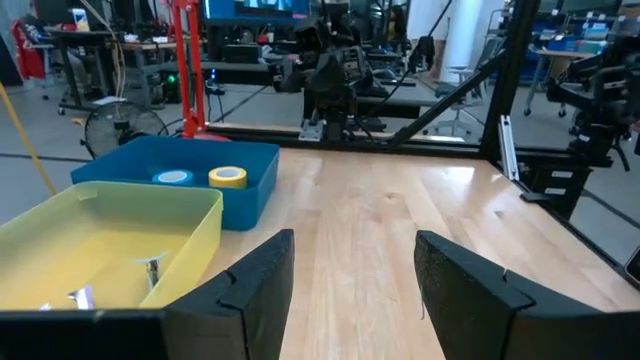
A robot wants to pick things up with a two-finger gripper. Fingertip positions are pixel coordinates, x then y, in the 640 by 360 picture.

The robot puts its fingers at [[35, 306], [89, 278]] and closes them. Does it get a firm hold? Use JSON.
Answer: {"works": false, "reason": "misses"}

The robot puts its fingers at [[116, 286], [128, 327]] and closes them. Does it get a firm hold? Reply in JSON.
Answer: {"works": false, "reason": "misses"}

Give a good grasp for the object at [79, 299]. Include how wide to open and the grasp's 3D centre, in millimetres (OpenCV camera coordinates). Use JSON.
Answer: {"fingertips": [[58, 298], [114, 317]], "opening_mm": 67, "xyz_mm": [-221, 116, 300]}

